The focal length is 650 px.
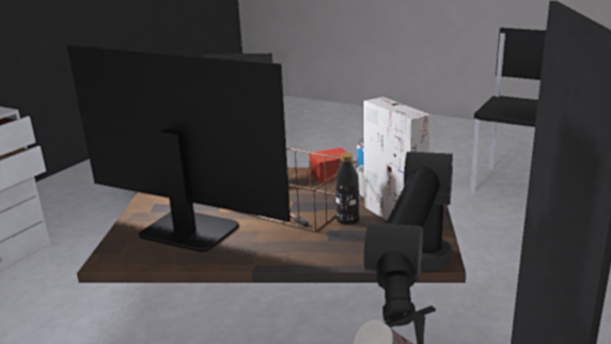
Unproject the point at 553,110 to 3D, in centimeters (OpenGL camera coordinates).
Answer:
(69.2, 17.1, -178.8)

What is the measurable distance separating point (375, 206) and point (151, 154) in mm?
602

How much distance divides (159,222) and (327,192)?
0.480m

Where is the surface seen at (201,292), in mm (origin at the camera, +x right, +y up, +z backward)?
(-453, -523, -2813)

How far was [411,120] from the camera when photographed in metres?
1.530

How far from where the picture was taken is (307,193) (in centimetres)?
189.4

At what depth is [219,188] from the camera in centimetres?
160.1

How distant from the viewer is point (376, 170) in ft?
5.588

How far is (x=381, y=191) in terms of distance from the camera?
1704 mm

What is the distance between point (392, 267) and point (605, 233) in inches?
23.10

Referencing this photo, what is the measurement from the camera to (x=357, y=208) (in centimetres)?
169.3

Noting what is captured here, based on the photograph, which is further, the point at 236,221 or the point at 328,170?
the point at 328,170

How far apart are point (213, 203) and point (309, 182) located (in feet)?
1.391

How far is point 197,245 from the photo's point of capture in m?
1.614

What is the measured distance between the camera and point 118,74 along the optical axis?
161.7 cm

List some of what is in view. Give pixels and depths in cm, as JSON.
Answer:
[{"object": "box", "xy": [389, 150], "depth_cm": 163.2}, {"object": "monitor", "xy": [186, 136], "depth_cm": 158.8}]
